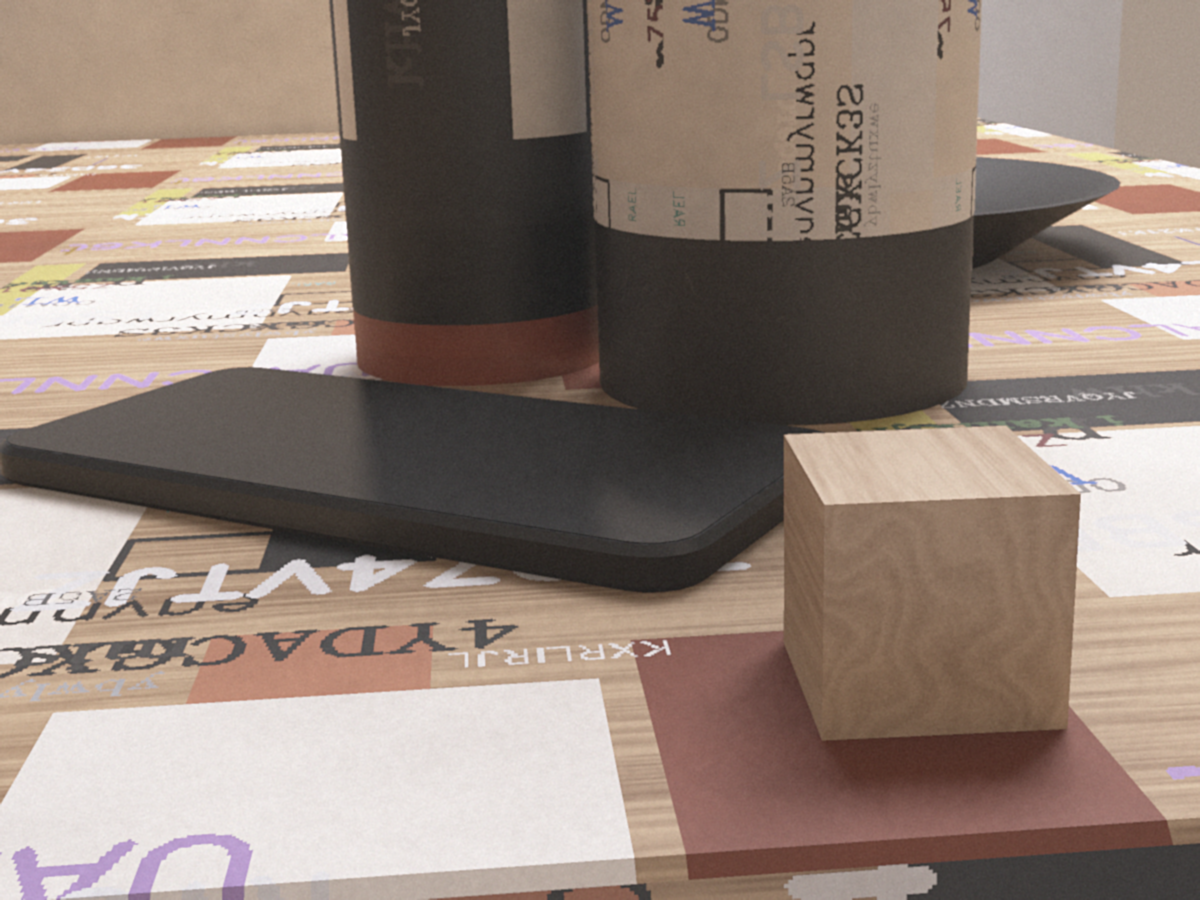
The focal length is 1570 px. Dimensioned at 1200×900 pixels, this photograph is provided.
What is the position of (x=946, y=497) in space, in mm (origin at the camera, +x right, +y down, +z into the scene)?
(42, 6, 188)

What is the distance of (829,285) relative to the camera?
1.079 feet

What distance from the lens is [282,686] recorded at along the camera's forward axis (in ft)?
0.71

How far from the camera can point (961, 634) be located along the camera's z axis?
0.19 metres

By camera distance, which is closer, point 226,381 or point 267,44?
point 226,381

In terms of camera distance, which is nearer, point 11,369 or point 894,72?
point 894,72

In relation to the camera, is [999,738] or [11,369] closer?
[999,738]

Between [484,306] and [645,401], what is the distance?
0.05 metres

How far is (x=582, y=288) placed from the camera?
388mm

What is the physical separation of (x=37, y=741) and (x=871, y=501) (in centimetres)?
11.1

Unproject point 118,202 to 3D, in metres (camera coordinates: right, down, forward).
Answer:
(-0.235, -0.121, 0.764)

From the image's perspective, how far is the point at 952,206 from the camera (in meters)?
0.34

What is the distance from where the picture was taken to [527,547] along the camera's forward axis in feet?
0.83

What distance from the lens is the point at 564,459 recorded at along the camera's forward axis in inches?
11.37

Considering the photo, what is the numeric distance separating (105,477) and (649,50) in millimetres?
140

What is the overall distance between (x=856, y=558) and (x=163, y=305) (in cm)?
35.5

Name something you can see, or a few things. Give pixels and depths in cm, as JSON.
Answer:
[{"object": "phone", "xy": [430, 472], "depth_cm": 28.3}]

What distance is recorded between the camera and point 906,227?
331 mm
